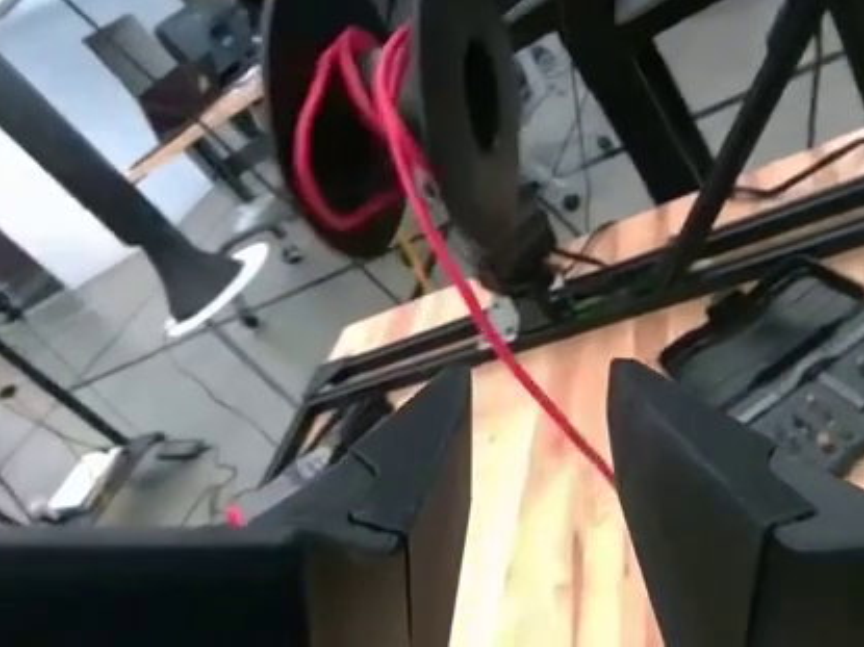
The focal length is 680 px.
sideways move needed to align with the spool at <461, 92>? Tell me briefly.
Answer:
Probably 0.016 m to the left.
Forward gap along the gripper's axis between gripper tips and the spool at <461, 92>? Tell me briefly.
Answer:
Roughly 0.051 m.
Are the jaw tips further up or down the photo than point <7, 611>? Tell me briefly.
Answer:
The jaw tips are further up in the photo.
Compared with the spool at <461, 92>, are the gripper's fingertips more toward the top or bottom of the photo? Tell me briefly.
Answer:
The gripper's fingertips are closer to the bottom edge than the spool at <461, 92>.
